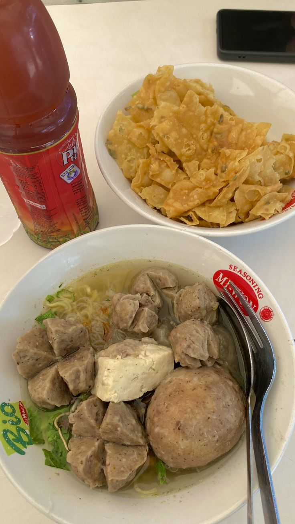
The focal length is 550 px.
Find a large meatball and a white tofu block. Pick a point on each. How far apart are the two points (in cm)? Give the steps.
Large meatball: at (194, 416), depth ≈ 32.1 cm
White tofu block: at (132, 373), depth ≈ 33.9 cm
Difference in the image plane ≈ 4.3 cm
Depth difference = 33.9 − 32.1 = 1.8 cm
Straight-line distance = √(difference in the image plane² + depth difference²) = √(4.3² + 1.8²) = 4.7 cm
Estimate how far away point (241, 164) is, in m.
0.417
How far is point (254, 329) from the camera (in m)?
0.347
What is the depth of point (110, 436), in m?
0.332
